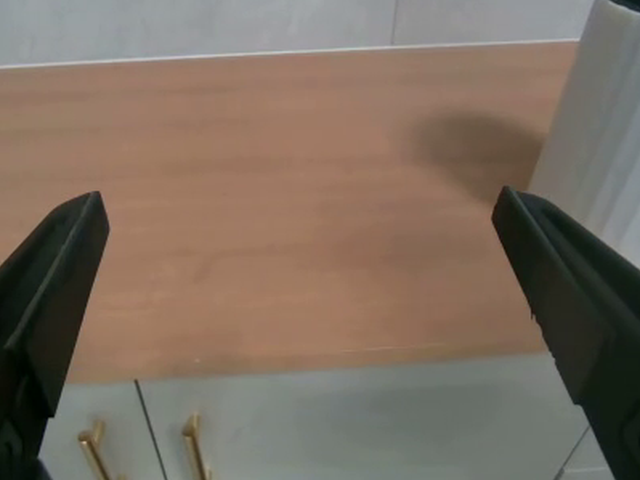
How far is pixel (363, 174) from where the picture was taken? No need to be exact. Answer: approximately 55cm
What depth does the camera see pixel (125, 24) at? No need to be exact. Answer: approximately 76cm
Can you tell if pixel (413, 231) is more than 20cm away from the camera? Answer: yep
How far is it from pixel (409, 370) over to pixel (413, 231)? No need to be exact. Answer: approximately 14cm
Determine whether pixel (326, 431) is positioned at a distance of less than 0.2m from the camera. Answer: nope
